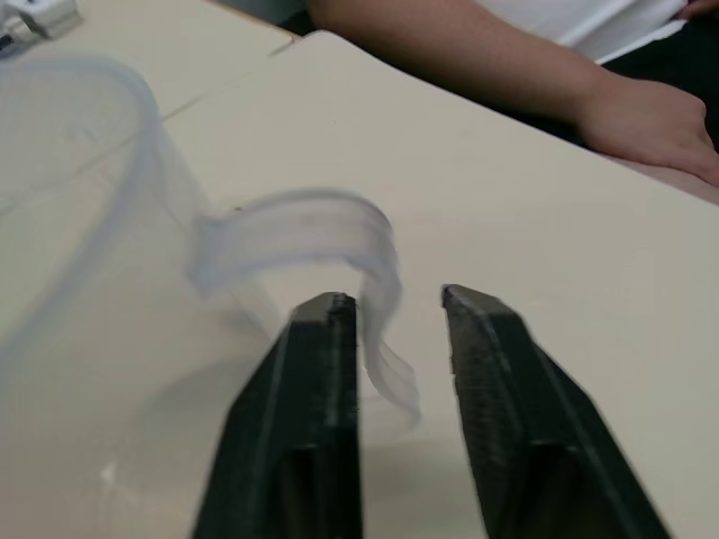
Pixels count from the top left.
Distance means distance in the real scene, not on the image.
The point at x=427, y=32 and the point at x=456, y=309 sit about 32.7 centimeters from each other.
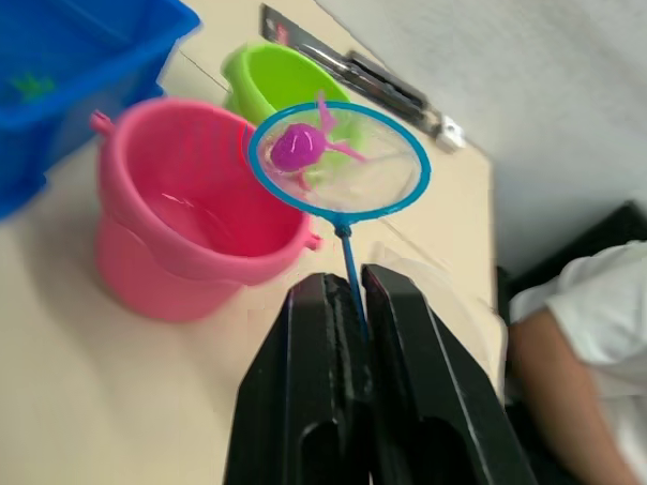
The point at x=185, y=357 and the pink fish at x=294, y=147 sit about 15.9 centimeters from each other.
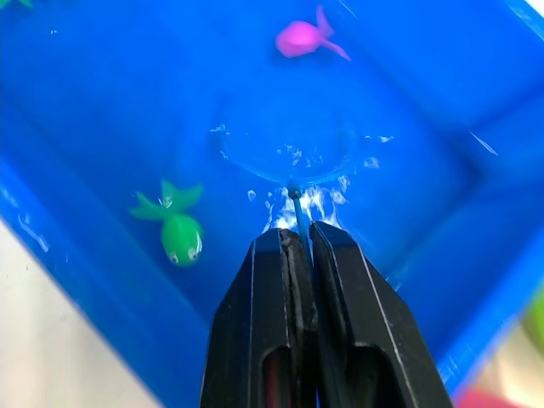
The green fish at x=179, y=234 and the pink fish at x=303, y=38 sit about 12.3 centimeters from each other.
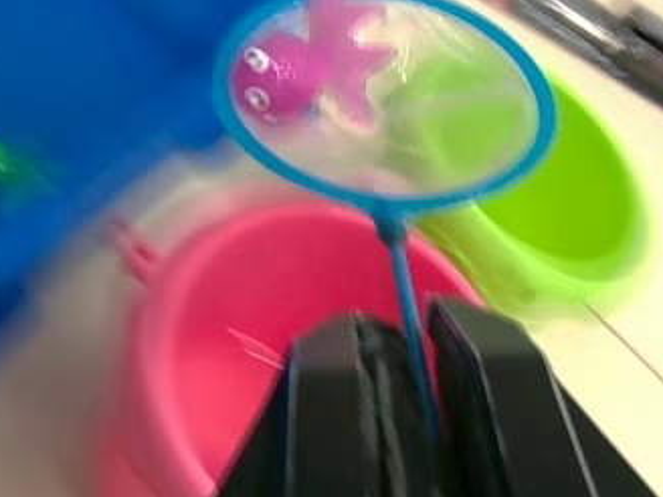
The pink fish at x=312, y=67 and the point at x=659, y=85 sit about 46.8 centimeters from each other.
